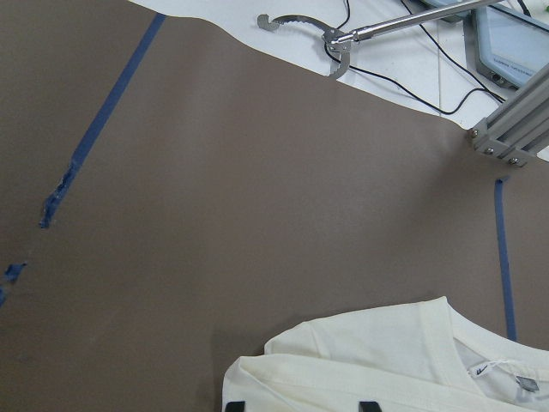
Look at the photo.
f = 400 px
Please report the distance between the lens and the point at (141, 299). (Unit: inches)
11.0 in.
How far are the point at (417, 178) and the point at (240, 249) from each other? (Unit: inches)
Straight line: 8.1 in.
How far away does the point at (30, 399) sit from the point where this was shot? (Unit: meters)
It's 0.234 m away.
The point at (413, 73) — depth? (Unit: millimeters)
Close to 668 mm.
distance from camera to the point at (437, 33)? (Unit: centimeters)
It's 74.7 cm away.
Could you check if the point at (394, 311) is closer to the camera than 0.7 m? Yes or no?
yes
